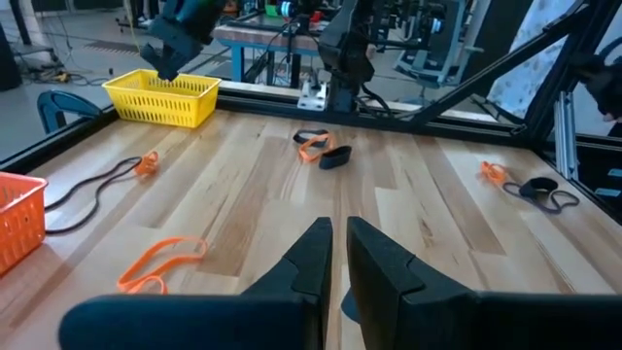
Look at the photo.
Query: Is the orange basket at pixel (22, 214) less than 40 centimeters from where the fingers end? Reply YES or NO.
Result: YES
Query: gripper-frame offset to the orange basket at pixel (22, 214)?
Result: 23.9 centimeters to the left; 5.6 centimeters down; 12.4 centimeters forward
